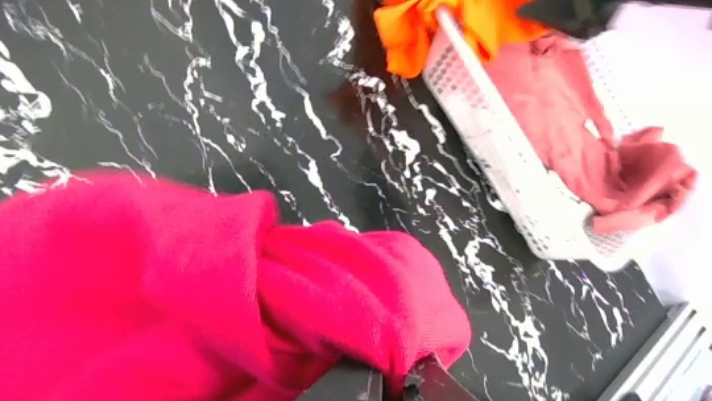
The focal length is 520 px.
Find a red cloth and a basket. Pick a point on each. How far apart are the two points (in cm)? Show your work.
Red cloth: pixel (150, 298), depth ≈ 12.9 cm
Basket: pixel (551, 216), depth ≈ 56.6 cm
Gap across the image ≈ 23.6 cm
Depth gap = 56.6 - 12.9 = 43.7 cm
Total distance = sqrt(gap across the image^2 + depth gap^2) = sqrt(23.6^2 + 43.7^2) = 49.7 cm
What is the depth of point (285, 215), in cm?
48.4
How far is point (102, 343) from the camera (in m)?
0.138
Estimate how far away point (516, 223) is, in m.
0.625
